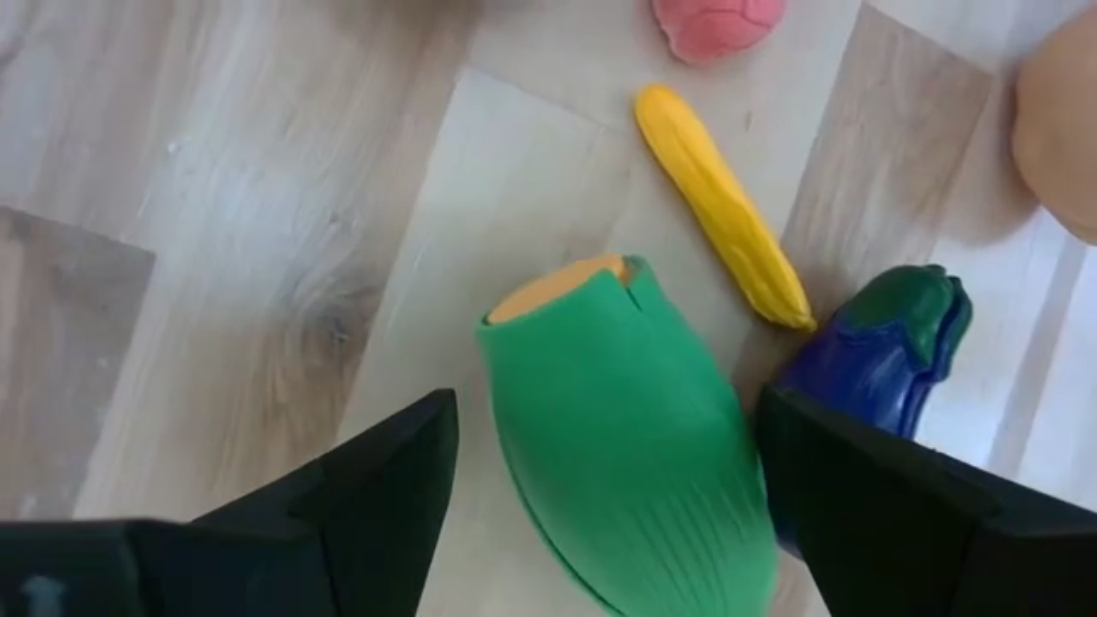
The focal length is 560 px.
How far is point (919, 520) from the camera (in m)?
0.07
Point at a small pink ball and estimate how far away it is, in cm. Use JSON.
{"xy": [722, 26], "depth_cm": 11.7}
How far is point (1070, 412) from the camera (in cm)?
17.0
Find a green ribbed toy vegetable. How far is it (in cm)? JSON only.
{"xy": [629, 453], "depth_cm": 9.6}
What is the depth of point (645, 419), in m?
0.10
